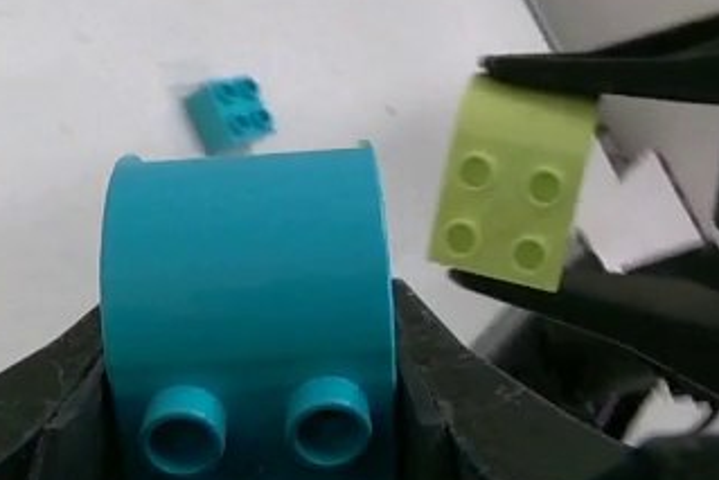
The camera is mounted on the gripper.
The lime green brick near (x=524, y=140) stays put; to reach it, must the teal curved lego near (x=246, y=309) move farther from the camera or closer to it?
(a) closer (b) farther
b
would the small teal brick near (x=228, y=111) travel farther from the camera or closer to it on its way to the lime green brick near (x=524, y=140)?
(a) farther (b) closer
b
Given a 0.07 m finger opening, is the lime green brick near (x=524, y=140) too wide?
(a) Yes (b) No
b
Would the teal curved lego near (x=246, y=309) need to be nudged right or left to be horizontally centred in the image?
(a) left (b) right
b
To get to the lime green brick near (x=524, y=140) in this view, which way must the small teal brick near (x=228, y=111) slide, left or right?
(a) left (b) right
b
